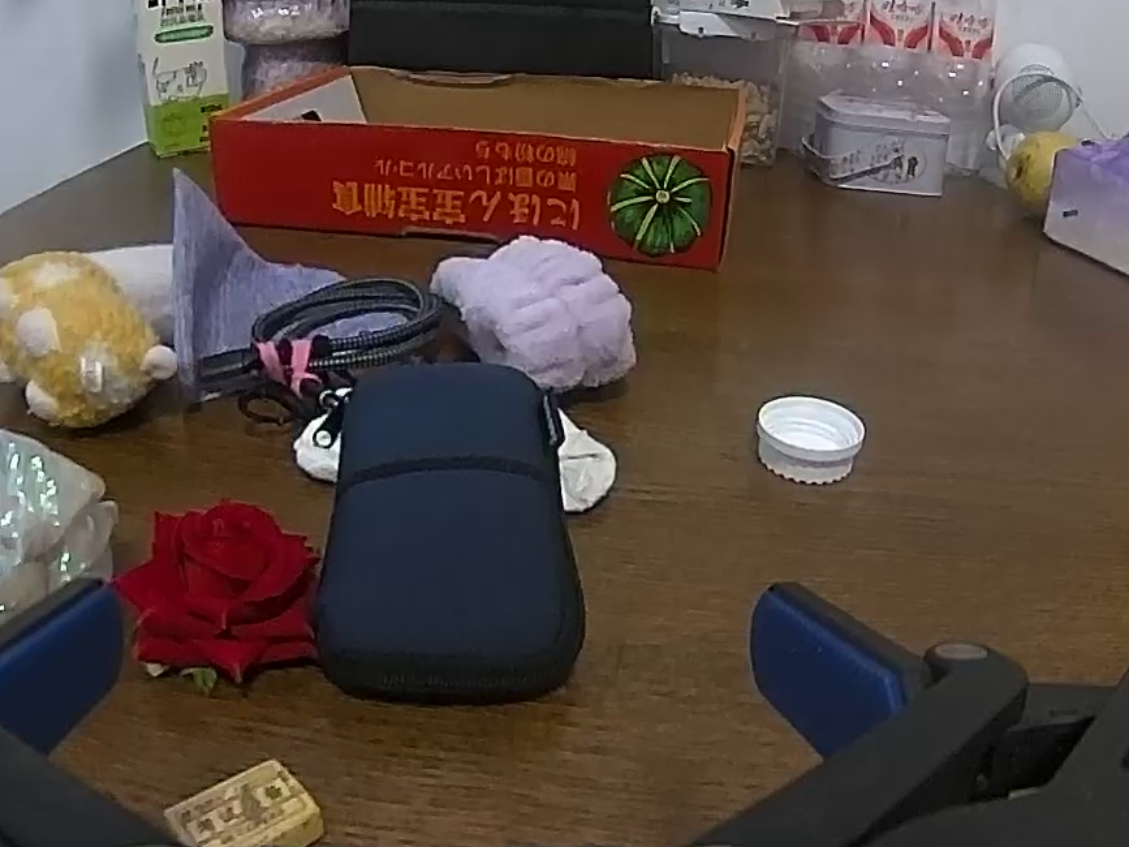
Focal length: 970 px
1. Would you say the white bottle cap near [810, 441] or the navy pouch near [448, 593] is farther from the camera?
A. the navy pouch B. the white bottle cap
B
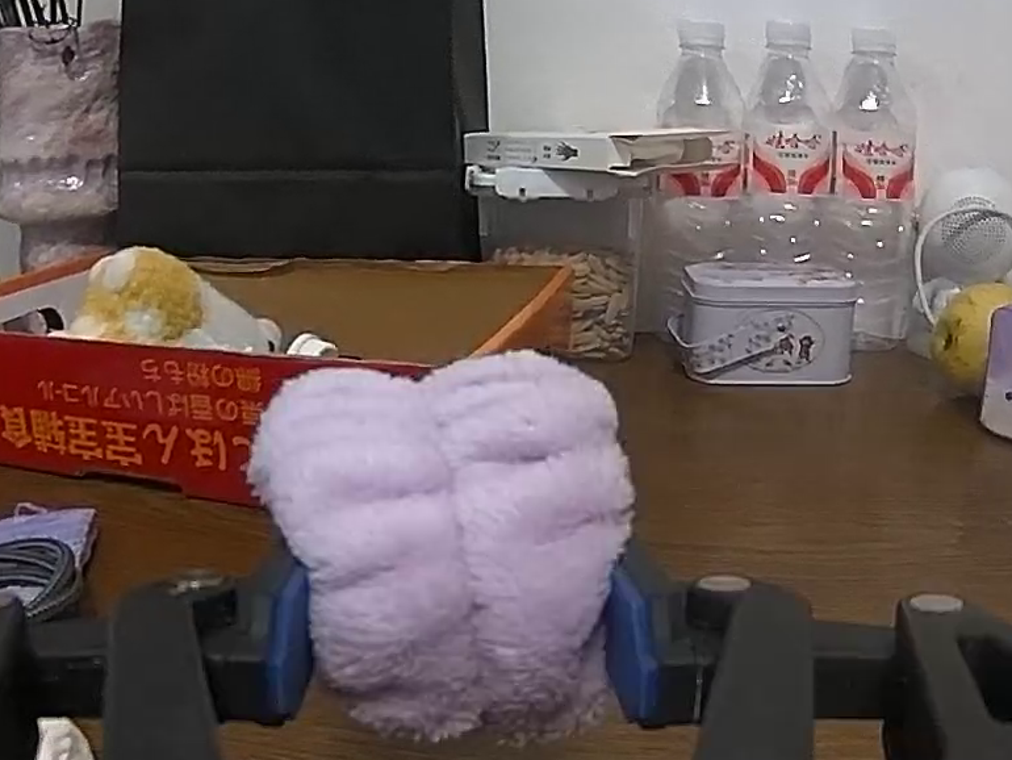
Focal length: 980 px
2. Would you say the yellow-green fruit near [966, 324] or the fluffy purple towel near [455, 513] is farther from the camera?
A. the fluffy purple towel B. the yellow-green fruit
B
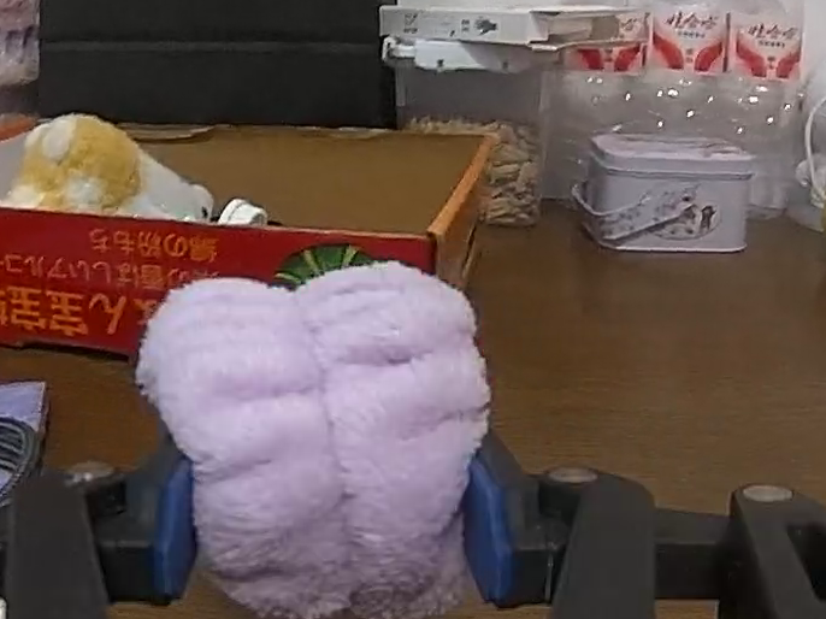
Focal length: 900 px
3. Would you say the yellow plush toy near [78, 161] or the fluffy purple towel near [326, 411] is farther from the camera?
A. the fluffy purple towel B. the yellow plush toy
B
